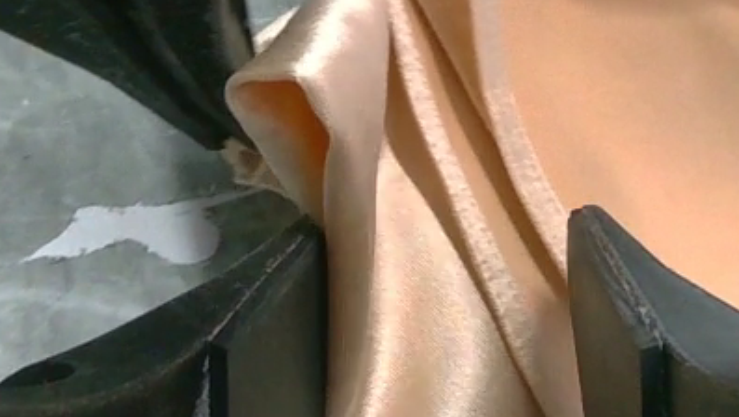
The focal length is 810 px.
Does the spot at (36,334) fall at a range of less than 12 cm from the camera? no
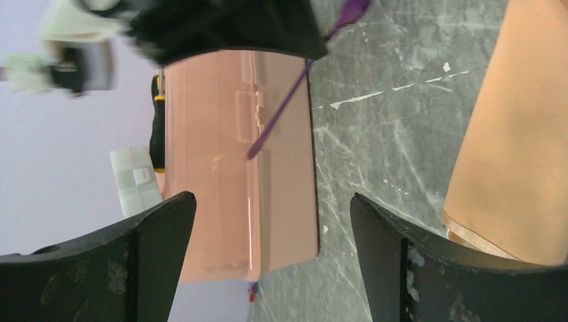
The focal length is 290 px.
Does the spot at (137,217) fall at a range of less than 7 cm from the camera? no
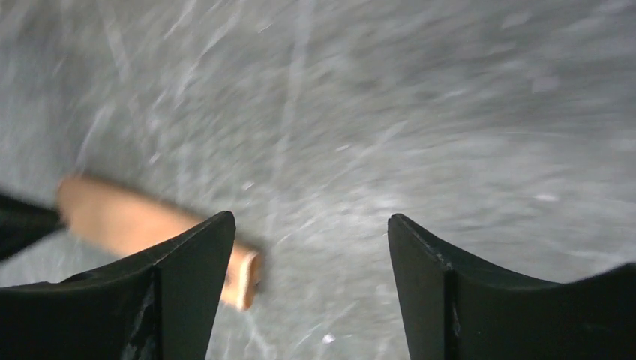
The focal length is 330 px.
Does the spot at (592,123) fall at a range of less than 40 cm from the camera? yes
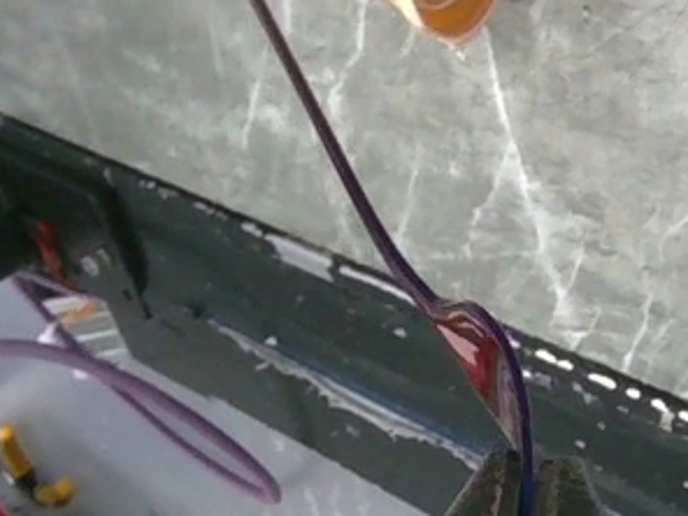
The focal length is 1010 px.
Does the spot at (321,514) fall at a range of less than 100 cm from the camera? yes
